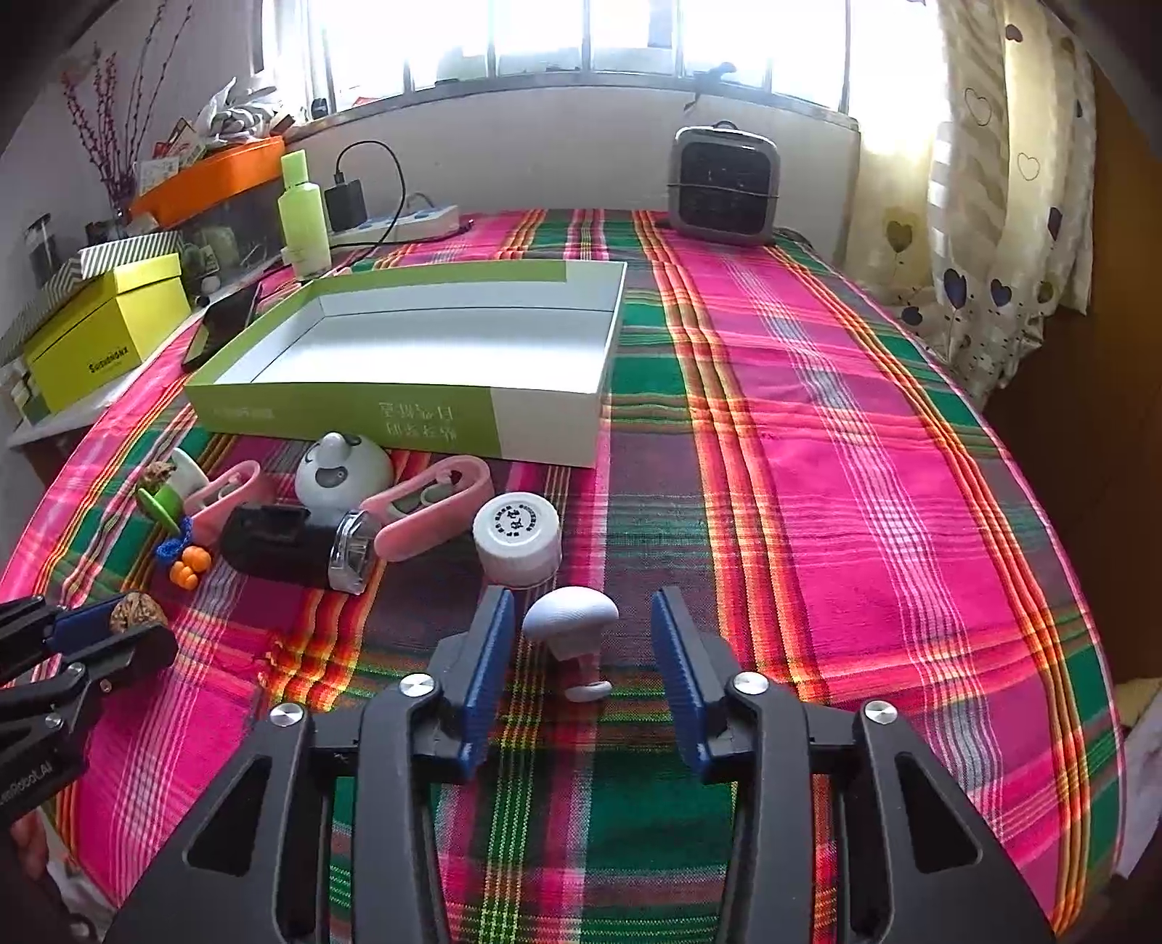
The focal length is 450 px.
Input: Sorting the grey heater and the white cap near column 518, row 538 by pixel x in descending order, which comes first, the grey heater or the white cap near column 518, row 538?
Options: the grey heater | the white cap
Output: the grey heater
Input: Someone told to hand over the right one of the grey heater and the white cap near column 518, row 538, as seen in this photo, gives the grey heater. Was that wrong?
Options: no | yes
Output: no
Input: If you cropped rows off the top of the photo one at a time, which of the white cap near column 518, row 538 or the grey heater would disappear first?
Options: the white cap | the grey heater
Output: the grey heater
